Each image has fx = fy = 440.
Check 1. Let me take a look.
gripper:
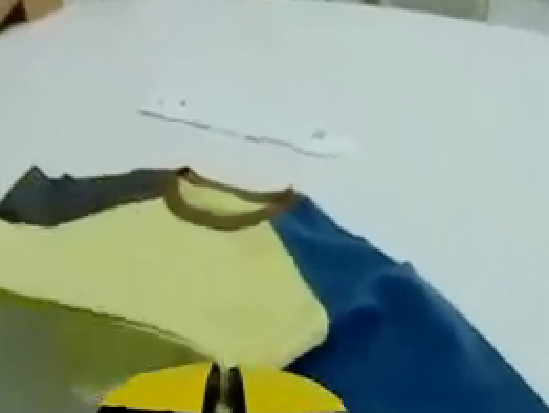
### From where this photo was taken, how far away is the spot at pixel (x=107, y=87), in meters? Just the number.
0.663

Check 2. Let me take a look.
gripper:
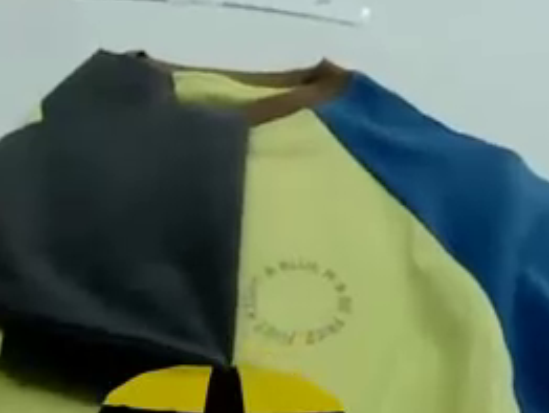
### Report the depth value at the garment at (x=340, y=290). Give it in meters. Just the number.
0.144

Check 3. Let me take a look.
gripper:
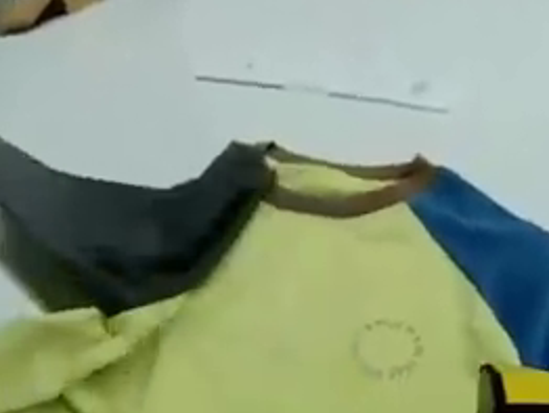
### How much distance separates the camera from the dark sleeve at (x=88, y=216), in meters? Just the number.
0.275

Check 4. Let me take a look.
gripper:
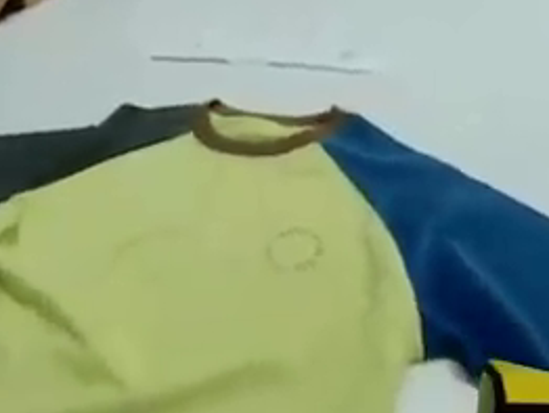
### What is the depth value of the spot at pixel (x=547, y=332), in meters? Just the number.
0.187

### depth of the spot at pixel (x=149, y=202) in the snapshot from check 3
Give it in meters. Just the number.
0.292

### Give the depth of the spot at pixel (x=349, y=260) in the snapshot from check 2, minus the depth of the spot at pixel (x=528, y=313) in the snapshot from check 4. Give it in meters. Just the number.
-0.043

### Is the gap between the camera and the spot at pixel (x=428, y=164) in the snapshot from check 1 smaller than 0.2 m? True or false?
false

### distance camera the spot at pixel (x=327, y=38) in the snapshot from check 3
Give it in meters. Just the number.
0.536

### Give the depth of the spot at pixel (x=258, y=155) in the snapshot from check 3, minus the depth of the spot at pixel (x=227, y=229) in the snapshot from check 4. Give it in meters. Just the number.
0.046

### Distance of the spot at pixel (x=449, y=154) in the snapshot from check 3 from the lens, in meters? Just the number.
0.305

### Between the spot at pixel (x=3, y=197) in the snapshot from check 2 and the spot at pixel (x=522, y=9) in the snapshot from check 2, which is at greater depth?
spot at pixel (x=522, y=9) in the snapshot from check 2

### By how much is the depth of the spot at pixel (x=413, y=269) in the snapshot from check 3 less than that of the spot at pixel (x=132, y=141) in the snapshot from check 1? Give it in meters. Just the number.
0.301

